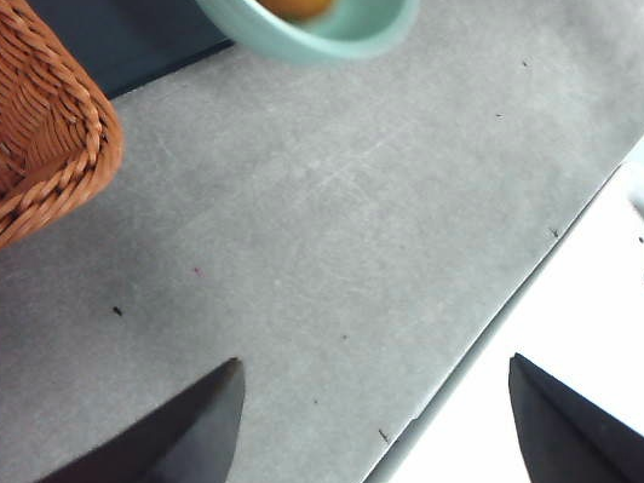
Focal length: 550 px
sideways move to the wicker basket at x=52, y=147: left by 0.15 meters
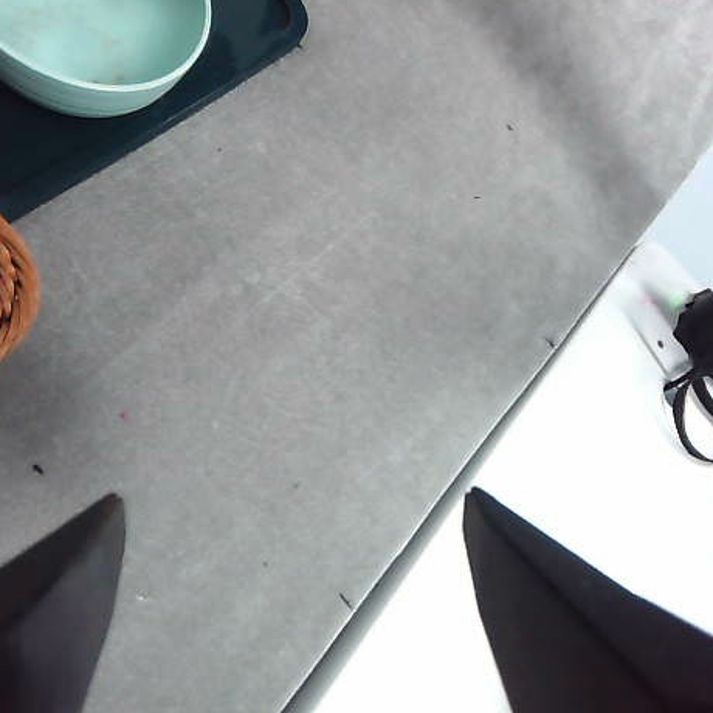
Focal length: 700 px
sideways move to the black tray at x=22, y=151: left by 0.14 meters
